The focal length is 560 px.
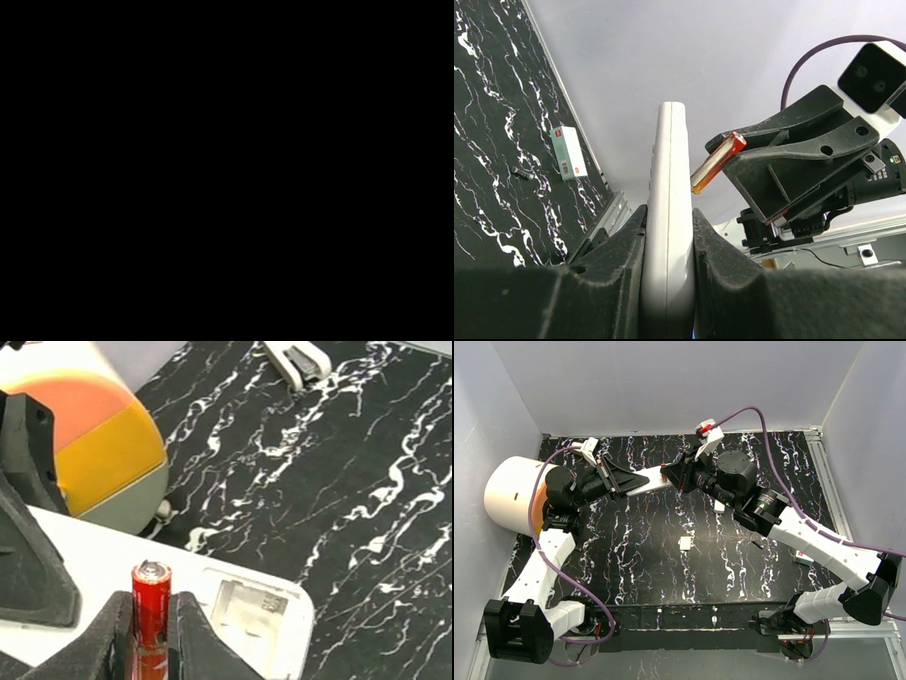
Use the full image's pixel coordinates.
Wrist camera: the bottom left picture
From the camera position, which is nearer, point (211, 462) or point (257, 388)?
point (211, 462)

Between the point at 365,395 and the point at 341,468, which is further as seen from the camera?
the point at 365,395

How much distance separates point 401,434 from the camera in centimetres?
62.4

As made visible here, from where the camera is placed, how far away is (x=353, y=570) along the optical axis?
1.781ft

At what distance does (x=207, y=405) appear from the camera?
0.740 meters

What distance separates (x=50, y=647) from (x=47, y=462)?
9.4cm

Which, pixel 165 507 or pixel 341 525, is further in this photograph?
pixel 165 507

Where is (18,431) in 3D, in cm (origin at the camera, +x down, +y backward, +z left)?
(-3.5, -23.9, 9.1)

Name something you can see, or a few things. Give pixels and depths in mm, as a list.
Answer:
- battery (152, 603): 135 mm

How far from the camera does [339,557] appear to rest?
0.556 m

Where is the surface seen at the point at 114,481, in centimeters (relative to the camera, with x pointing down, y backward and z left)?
(-2.8, -54.7, 11.1)

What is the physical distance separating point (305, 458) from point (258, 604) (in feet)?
1.615

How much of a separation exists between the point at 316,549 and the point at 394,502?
9.2 cm

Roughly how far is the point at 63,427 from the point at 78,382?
4.3 centimetres

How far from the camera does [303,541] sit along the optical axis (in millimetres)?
577

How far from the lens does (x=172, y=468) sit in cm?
69.2

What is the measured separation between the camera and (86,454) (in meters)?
0.513

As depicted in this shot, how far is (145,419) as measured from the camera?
0.524 meters
